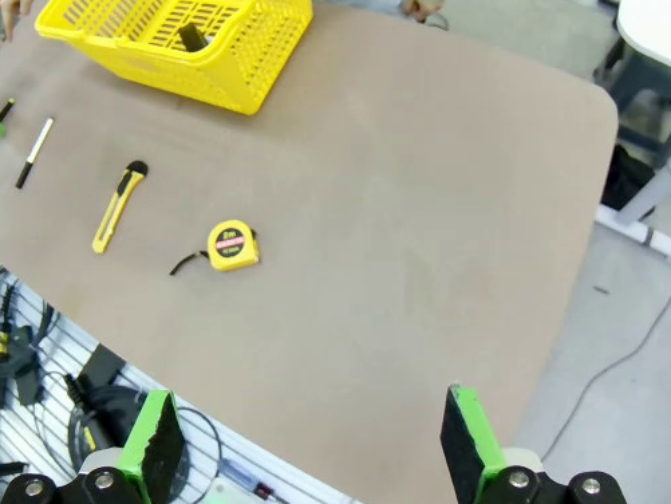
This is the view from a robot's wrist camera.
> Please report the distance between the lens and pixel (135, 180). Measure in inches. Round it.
Around 26 inches
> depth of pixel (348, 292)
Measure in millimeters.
Around 562 millimeters
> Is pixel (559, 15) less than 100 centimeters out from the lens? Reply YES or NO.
NO
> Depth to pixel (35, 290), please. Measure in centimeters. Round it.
Around 65 centimeters
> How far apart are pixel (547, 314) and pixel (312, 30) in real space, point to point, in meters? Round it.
Around 0.50 meters
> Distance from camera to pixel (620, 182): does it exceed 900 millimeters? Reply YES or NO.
YES
